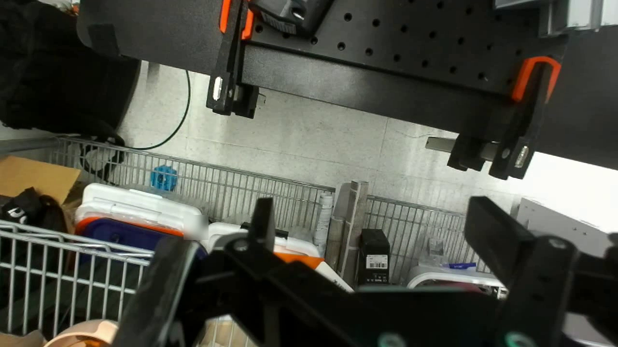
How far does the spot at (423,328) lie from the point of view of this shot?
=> 8.3 centimeters, roughly.
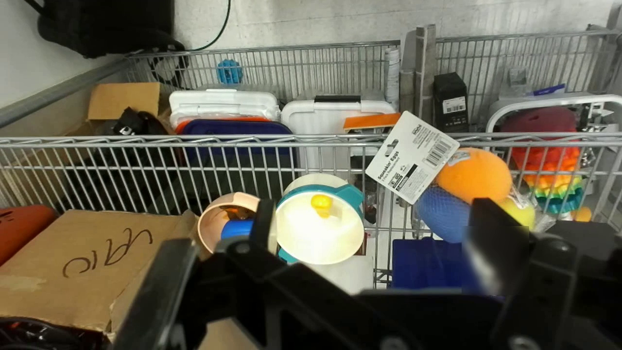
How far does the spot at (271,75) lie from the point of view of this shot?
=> 108.5 centimeters, roughly.
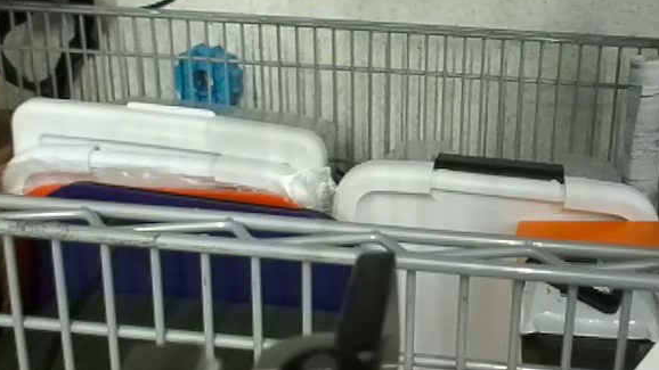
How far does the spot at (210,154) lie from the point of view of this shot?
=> 76.7 centimeters, roughly.
